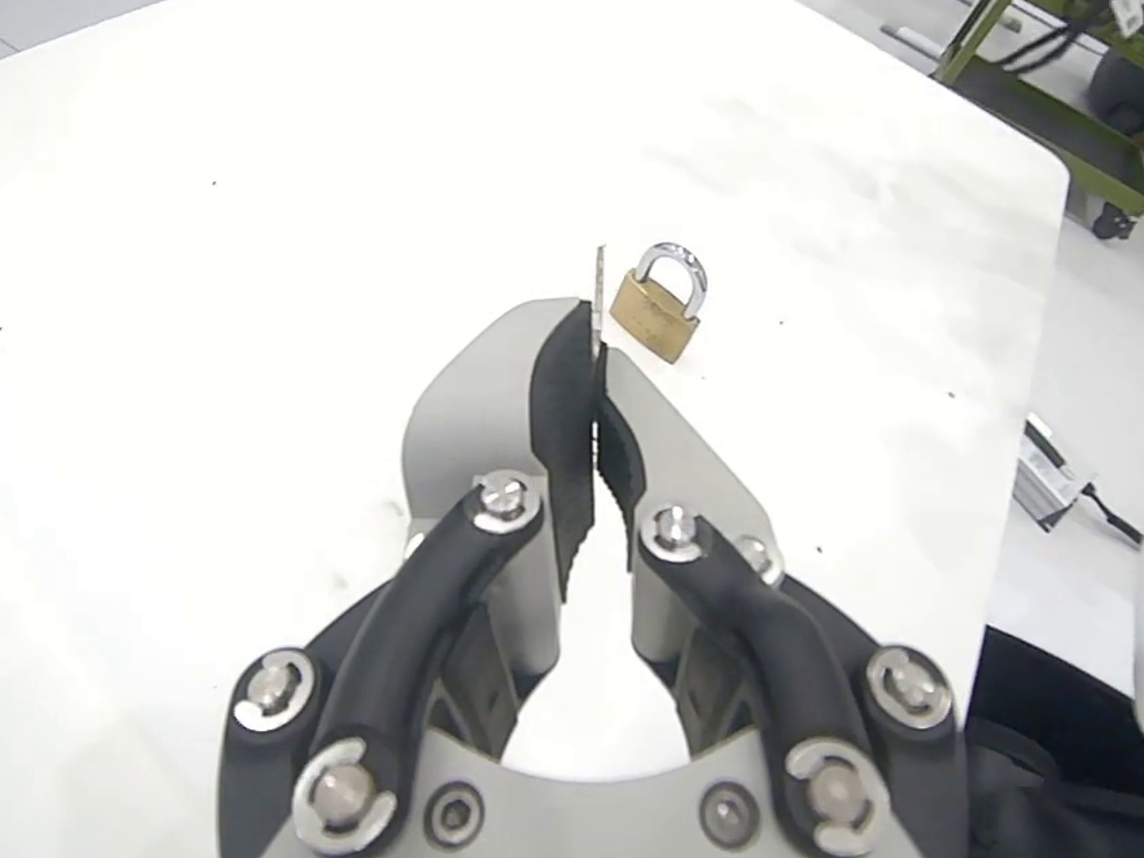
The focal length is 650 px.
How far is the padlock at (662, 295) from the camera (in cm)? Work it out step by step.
True size: about 4.1 cm
Edges: (628, 273), (697, 318)
Size in the image = sqrt((697 - 628)^2 + (318 - 273)^2) = 82 px
Depth = focal length * true size / size in the image = 650 * 4.1 / 82 = 32.5 cm
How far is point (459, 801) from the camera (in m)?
0.061
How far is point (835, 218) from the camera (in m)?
0.458
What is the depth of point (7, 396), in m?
0.242
